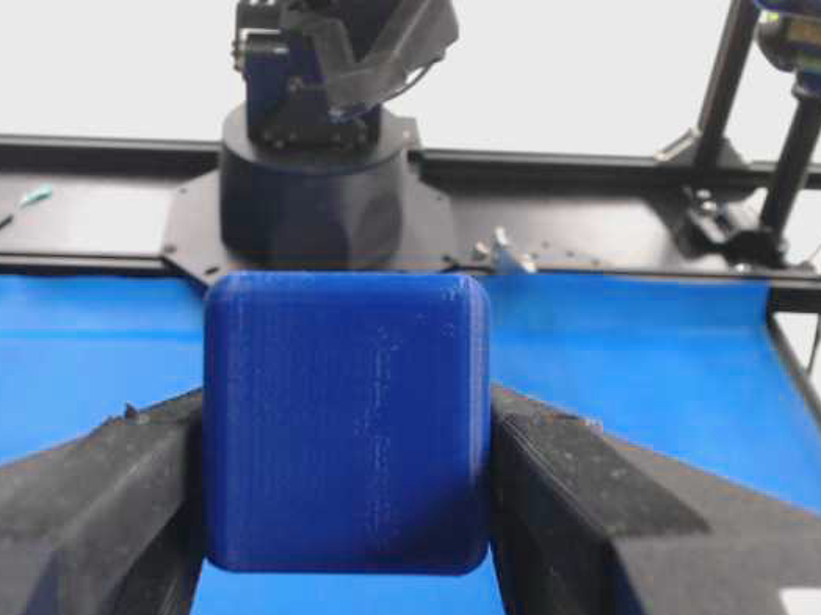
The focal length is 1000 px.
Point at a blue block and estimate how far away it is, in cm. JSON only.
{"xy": [343, 423], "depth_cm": 13.5}
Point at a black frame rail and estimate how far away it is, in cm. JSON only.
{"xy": [7, 151], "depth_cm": 78.0}
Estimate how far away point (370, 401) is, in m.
0.135
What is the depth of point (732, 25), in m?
0.722
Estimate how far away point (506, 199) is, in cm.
77.2
